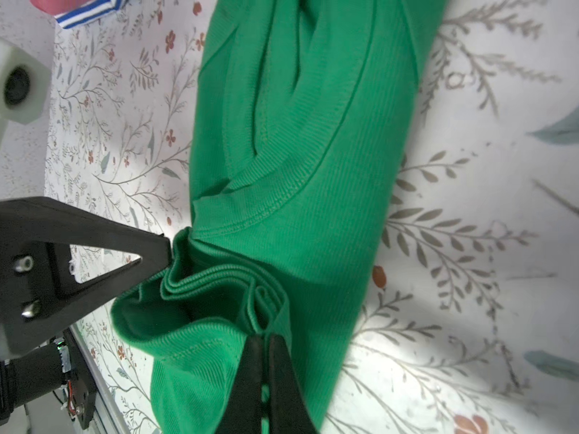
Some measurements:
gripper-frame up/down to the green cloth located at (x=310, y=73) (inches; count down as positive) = -3.6
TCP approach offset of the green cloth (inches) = 2.8
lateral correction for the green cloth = right
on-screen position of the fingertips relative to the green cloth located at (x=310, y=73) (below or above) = below
